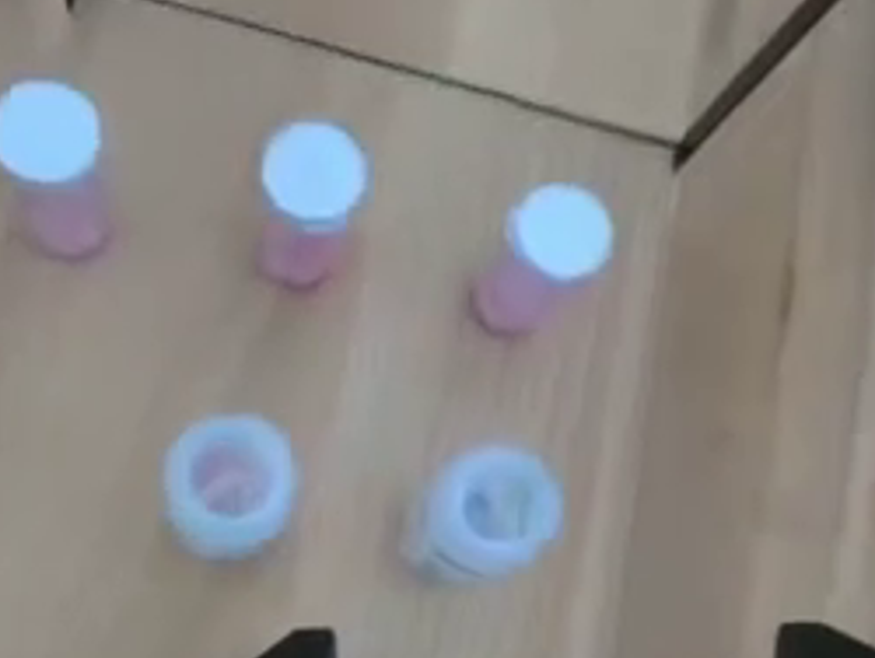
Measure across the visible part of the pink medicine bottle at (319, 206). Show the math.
Physical size ≈ 2.3 cm
Endpoints: (267, 206), (358, 206)
Apparent size = 358 − 267 = 91 px
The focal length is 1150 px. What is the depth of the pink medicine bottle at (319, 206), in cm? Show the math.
Depth = focal length × physical size ÷ apparent size = 1150 × 2.3 ÷ 91 = 29.1 cm
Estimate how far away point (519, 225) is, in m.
0.302
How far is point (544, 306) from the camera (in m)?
0.332
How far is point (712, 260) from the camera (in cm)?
42.8
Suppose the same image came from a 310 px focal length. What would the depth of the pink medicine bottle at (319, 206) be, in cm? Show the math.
Depth = focal length × physical size ÷ apparent size = 310 × 2.3 ÷ 91 = 7.8 cm
